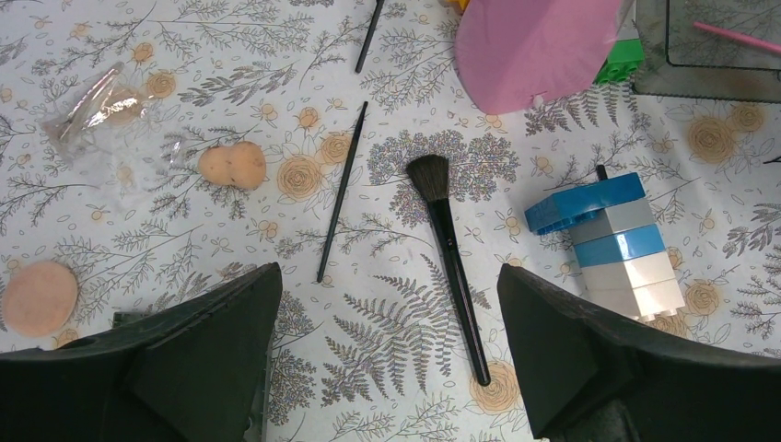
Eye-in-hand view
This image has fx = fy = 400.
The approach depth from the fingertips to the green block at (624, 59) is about 0.237 m.
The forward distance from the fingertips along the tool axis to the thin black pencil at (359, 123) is 0.214 m.
